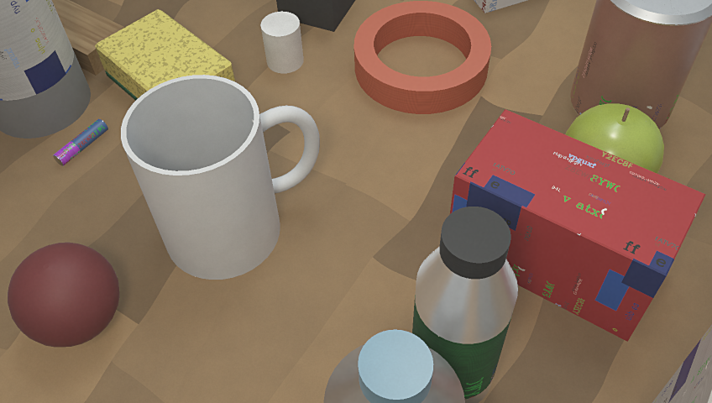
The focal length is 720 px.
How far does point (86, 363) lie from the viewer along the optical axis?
0.434m

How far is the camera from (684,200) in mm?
401

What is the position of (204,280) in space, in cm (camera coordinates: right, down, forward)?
(-9.8, 5.1, 46.7)

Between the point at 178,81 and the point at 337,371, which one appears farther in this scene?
the point at 178,81

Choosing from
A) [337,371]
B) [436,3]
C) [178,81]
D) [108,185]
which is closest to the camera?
[337,371]

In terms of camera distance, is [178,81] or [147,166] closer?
[147,166]

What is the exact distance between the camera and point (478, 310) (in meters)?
0.327

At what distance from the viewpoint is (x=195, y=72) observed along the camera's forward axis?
539mm

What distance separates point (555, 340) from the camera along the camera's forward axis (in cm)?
43.4

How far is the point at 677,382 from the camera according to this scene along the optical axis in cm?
27.2

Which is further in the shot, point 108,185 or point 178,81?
point 108,185

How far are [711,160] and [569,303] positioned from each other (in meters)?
0.172

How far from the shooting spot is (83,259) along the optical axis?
413mm

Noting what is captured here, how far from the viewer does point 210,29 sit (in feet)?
2.034

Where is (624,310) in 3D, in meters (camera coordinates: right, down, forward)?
(0.153, 0.062, 0.412)

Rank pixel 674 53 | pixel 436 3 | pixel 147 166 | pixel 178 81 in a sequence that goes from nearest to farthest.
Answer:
pixel 147 166, pixel 178 81, pixel 674 53, pixel 436 3

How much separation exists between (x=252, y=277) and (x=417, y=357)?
0.200 meters

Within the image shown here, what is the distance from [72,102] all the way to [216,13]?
0.154m

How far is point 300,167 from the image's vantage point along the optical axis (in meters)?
0.476

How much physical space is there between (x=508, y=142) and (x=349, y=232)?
12.4 cm

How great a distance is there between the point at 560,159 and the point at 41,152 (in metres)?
0.372

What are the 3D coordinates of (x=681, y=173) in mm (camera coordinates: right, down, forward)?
(229, -20, 510)

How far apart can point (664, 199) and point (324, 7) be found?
319 millimetres
